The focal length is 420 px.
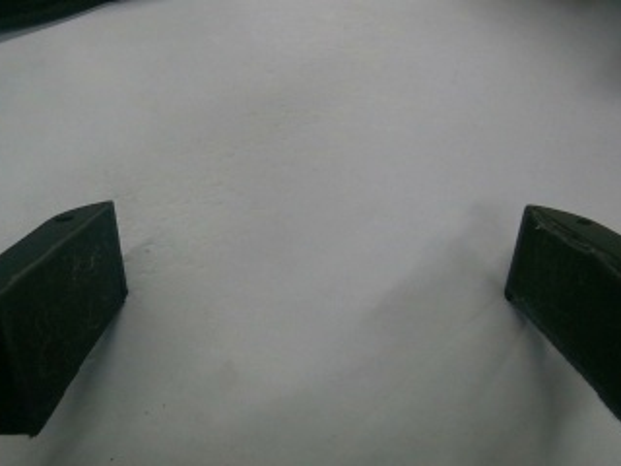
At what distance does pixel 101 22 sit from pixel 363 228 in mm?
106

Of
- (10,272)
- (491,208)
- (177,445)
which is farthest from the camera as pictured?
(491,208)

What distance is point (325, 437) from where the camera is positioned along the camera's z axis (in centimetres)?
8.8

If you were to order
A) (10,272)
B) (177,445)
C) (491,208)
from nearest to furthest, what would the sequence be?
(10,272) < (177,445) < (491,208)

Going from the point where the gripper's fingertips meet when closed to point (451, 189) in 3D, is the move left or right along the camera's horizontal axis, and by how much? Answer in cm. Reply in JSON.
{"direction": "right", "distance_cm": 3.4}

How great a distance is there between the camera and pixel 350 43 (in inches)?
5.29

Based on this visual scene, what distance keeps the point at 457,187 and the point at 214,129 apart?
0.07m

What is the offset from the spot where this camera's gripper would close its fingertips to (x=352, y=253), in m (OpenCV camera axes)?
(0.006, 0.003, -0.006)

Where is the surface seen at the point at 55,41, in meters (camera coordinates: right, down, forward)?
(-0.079, -0.059, 0.126)

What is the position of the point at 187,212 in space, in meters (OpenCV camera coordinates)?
(-0.032, -0.005, 0.106)

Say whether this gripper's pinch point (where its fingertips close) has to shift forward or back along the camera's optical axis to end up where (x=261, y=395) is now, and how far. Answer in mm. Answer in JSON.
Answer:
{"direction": "back", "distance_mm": 22}

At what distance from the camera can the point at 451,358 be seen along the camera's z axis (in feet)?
0.32

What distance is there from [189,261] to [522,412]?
0.271 ft

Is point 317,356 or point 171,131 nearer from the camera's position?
point 317,356

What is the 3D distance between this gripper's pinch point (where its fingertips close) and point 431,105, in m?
0.05

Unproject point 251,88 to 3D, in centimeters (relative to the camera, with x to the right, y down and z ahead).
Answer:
(-1.8, -4.3, 12.4)

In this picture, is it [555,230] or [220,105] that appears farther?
[220,105]

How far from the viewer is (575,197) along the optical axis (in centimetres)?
11.8

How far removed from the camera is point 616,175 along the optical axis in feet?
0.40

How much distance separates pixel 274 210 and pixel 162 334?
1.60 inches

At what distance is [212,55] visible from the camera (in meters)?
0.13

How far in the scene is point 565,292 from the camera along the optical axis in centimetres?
7.6

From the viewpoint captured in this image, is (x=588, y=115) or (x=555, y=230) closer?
(x=555, y=230)

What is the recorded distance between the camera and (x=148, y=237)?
0.10 metres

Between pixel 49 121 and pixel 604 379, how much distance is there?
140 mm

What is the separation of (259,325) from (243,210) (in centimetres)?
3.0

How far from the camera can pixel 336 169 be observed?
0.377 ft
